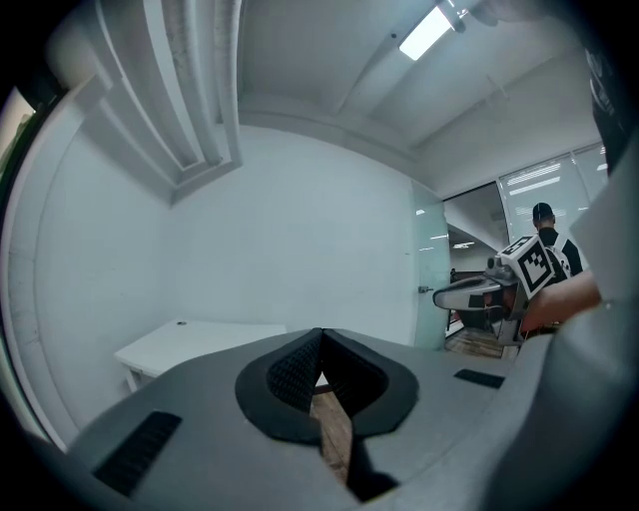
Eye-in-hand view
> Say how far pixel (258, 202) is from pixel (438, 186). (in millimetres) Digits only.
2955
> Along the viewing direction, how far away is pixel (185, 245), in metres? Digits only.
0.911
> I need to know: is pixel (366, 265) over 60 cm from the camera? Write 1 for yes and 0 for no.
1
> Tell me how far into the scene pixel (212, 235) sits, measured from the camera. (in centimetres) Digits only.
99.2
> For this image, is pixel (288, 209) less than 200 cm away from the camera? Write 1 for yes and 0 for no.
1
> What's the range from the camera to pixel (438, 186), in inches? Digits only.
85.5
